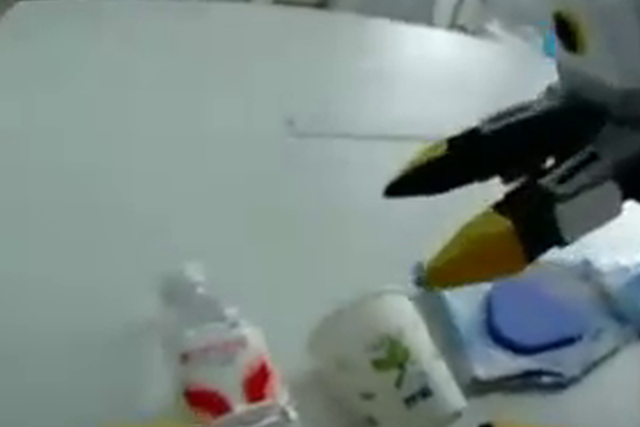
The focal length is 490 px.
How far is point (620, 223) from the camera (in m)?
0.57
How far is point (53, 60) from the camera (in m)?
0.58
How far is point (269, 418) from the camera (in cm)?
21.0
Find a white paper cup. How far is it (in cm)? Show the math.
Position in the image: (375, 352)
Edge pixels: (335, 399), (435, 346)
Apparent size = √((435 - 335)² + (399 - 346)²) = 113 px
True size ≈ 6.2 cm
Depth = focal length × true size / apparent size = 490 × 6.2 / 113 = 26.9 cm
